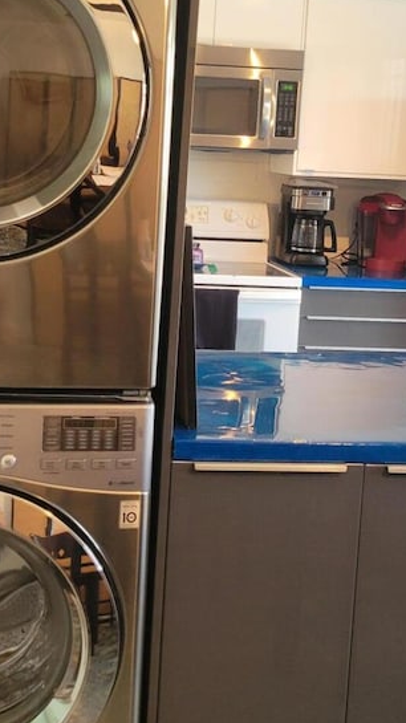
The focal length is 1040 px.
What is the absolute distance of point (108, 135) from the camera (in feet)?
5.46

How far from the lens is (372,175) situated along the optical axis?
4.26 metres

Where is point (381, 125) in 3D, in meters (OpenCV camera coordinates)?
(0.73, -0.96, 4.22)

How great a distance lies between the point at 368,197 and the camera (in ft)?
15.1

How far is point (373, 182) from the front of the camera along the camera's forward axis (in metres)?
4.65

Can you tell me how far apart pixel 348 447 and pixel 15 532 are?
2.02 ft

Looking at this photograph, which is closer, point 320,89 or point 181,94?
point 181,94

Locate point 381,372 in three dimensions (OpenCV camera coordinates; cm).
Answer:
(42, 2, 251)

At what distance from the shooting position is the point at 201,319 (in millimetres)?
3719

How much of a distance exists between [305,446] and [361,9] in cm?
275

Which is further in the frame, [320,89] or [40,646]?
[320,89]

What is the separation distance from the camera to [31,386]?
5.76 feet

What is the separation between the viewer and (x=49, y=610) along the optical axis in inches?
74.3

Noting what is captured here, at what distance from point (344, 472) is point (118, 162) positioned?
2.32ft

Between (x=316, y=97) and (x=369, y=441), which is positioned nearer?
(x=369, y=441)

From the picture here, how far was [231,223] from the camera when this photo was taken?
4579mm

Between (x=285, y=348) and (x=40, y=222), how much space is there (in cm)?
256

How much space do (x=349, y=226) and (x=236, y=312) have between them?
38.7 inches

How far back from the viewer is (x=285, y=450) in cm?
190

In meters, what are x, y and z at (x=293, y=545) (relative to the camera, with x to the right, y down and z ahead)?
(0.16, 0.33, 1.96)

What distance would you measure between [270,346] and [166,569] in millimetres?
2326
